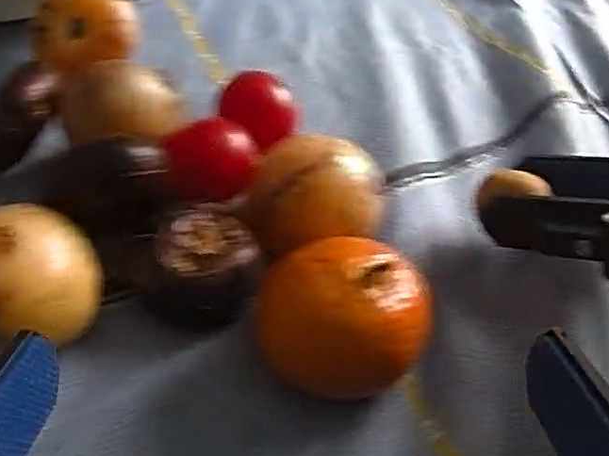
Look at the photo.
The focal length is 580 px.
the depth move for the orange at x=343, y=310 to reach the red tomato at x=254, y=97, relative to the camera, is farther
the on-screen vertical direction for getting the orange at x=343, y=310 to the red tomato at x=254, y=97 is up
